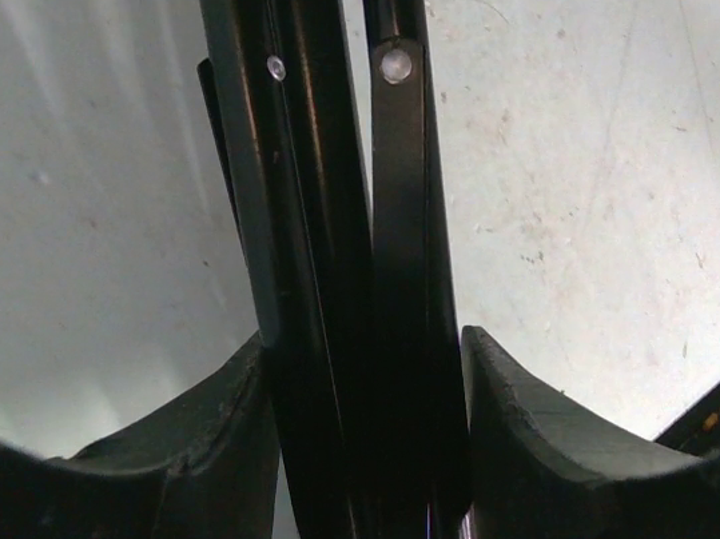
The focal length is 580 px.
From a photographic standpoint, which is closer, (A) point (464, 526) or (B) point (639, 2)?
(A) point (464, 526)

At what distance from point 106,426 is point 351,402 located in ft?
0.220

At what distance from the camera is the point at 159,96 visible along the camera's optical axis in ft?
0.484

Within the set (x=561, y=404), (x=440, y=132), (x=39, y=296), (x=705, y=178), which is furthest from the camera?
(x=705, y=178)

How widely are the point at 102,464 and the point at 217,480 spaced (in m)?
0.014

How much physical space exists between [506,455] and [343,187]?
5.6cm

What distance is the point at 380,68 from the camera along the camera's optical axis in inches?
4.22

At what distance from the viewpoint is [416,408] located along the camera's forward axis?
0.378ft

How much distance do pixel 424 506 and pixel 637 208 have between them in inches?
6.46

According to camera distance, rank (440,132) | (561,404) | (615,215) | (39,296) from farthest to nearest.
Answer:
(615,215) → (440,132) → (39,296) → (561,404)

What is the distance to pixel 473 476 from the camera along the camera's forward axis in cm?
12.3

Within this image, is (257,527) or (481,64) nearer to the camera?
(257,527)

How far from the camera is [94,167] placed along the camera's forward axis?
0.463ft

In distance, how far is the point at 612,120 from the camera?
0.219 meters

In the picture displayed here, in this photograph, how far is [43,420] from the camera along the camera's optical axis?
13.7 cm

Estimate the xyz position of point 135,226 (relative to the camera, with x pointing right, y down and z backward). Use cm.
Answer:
(-5.5, -1.1, -14.5)

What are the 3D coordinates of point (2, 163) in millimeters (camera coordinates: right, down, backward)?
(-81, -24, -133)

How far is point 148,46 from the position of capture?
0.146 meters

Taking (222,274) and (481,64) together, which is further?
(481,64)

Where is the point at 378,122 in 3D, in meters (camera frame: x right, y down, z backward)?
(0.004, -0.028, -0.108)

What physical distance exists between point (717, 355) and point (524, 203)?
5.21 inches

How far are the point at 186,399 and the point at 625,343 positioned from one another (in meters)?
0.185

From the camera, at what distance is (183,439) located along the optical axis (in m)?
0.079
